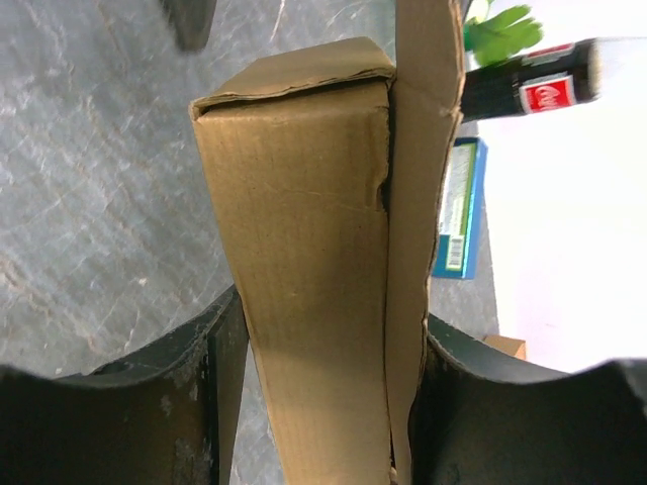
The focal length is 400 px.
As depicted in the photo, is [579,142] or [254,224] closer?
[254,224]

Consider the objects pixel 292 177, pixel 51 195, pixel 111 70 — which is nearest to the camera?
pixel 292 177

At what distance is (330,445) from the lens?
0.156m

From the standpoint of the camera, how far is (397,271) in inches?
4.21

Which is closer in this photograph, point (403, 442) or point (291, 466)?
point (403, 442)

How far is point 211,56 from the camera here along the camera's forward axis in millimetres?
285

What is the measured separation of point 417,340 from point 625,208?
26.02 inches

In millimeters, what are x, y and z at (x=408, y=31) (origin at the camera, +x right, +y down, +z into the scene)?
(20, -47, 88)

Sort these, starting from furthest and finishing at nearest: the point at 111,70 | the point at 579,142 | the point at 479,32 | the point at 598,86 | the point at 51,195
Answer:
the point at 579,142
the point at 479,32
the point at 598,86
the point at 111,70
the point at 51,195

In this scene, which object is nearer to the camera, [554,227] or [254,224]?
[254,224]

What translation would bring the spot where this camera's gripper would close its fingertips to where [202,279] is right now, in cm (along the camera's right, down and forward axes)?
(-8.4, 0.8, 13.7)

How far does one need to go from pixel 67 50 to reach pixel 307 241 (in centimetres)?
20.5

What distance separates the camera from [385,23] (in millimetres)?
441

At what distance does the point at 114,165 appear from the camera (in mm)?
240

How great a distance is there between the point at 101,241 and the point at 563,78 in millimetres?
429

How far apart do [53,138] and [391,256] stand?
8.15 inches

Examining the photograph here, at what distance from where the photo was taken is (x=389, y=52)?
17.68 inches

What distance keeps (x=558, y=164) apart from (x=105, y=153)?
0.639 meters

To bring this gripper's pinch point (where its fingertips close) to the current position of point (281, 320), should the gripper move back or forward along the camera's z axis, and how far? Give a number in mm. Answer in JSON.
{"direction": "back", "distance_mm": 21}

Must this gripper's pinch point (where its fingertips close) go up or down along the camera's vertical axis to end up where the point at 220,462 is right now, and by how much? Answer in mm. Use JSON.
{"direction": "down", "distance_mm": 39}

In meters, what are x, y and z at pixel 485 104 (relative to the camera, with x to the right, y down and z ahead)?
(0.185, -0.157, 0.444)

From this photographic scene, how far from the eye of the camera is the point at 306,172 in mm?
103

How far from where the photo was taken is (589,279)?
654mm

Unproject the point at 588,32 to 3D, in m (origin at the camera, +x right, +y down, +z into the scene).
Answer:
(0.369, -0.291, 0.540)

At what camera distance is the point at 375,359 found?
0.132 metres

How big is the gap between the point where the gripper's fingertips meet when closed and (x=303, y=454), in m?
0.070

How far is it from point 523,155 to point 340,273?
641mm
